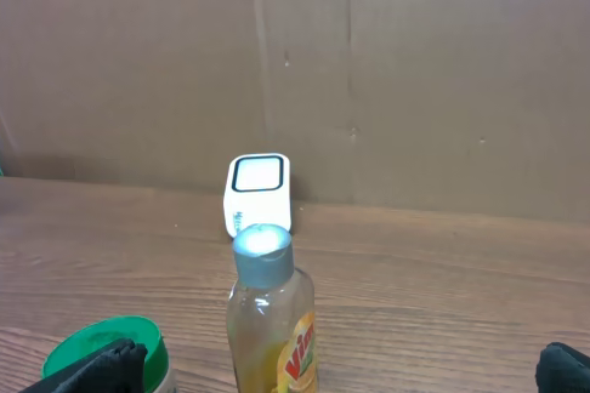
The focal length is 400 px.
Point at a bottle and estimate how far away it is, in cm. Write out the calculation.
Pixel: (271, 308)
Endpoints: (229, 335), (313, 328)
Apparent size = √((313 - 229)² + (335 - 328)²) = 84 px
Real size ≈ 4.7 cm
Depth = focal length × real size / apparent size = 400 × 4.7 / 84 = 22.4 cm
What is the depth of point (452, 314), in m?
0.40
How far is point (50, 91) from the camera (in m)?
0.75
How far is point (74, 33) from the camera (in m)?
0.68
